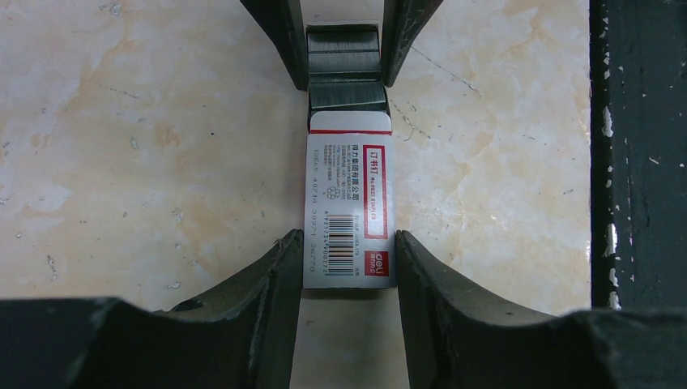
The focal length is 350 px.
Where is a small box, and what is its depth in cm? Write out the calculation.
Position in the image: (349, 161)
Endpoints: (349, 111), (349, 287)
Span in the image = 287 - 111 = 176 px
Physical span: about 7.9 cm
Depth = focal length * physical span / span in the image = 350 * 7.9 / 176 = 15.7 cm
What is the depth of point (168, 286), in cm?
14.5
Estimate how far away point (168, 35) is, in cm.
18.7
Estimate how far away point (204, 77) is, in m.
0.179
